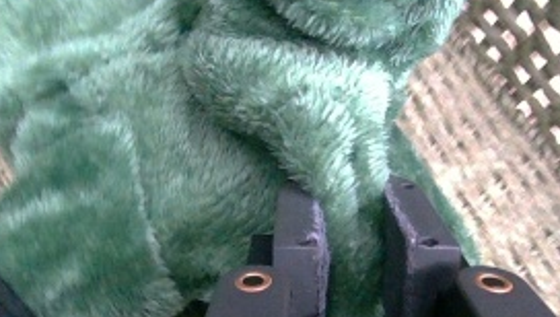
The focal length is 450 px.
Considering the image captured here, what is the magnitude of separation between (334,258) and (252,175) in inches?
1.02

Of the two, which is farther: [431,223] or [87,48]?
[87,48]

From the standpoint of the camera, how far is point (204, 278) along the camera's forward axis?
0.104 metres

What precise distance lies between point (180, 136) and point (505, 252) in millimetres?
122

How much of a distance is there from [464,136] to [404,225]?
0.101 metres

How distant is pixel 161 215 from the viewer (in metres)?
0.104

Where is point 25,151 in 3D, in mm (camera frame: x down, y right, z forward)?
(-2, -63, 115)

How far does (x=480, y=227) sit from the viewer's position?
0.518 feet

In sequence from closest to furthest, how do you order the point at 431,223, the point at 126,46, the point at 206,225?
the point at 431,223 < the point at 206,225 < the point at 126,46

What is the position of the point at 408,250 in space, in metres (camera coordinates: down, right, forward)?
(0.016, 0.022, 0.074)

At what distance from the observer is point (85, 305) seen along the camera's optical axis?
100 millimetres

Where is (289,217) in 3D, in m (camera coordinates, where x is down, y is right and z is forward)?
(0.011, 0.002, 0.084)

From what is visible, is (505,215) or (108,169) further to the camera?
(505,215)

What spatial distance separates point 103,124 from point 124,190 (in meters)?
0.019

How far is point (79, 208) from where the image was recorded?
4.10 inches

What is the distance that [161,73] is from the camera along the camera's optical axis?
0.119 metres

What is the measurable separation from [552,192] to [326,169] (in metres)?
0.121

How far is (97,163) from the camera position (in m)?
0.109

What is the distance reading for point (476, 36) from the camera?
0.558ft

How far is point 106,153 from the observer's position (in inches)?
4.34

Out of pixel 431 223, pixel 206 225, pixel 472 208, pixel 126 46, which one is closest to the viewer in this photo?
pixel 431 223

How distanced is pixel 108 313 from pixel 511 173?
0.476 feet
